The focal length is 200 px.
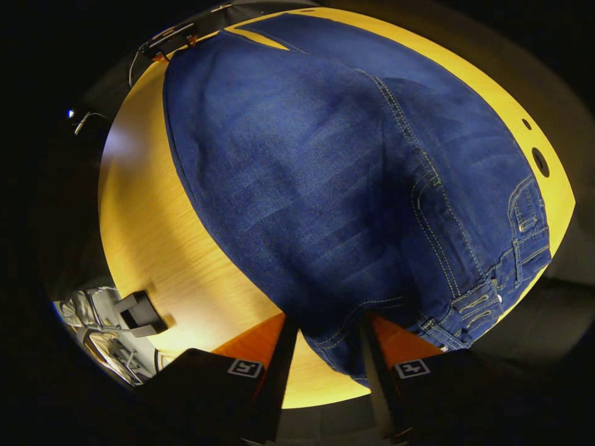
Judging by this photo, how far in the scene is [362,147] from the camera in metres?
0.121

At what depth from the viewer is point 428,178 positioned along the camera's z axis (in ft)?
0.374

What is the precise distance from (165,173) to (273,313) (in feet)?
0.532

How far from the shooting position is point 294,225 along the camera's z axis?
0.126m

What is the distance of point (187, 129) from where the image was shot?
0.447 ft

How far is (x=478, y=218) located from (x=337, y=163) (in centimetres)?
12.3

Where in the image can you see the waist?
(485, 297)

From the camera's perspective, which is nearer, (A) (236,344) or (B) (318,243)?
(A) (236,344)

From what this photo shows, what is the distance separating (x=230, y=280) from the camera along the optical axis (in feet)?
0.444

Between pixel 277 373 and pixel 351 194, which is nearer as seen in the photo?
pixel 277 373

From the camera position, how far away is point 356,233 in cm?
12.2

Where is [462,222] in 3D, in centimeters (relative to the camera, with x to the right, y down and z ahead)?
(12.1, -0.1, 11.0)

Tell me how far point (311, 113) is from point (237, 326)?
0.193 m

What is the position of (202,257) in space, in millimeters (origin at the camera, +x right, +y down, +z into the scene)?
(-75, 30, 139)

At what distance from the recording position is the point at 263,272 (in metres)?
0.128

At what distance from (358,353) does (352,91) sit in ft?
0.769

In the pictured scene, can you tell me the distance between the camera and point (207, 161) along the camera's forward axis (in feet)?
0.445
